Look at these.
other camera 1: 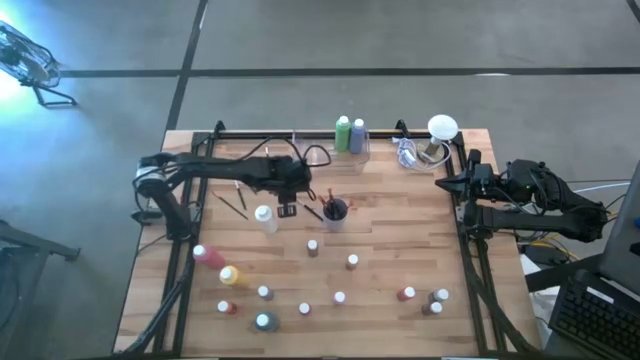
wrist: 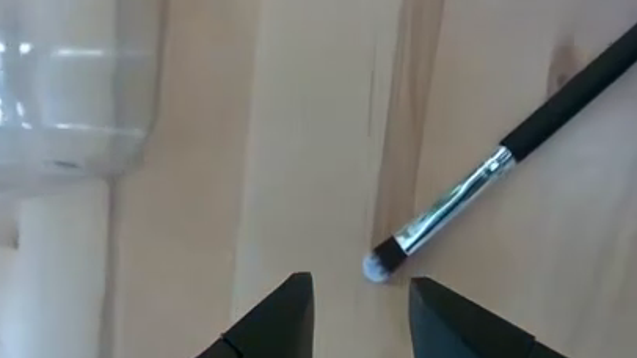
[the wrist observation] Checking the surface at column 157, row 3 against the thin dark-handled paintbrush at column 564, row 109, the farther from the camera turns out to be the surface at column 157, row 3.
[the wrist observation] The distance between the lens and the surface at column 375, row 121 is 15.4 centimetres.
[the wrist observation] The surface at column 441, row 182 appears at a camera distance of 14.9 centimetres.
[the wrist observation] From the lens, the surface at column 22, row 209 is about 18.4 centimetres away.
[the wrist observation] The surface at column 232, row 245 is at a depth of 16.5 centimetres.
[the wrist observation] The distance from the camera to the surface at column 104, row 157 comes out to 17.5 centimetres.
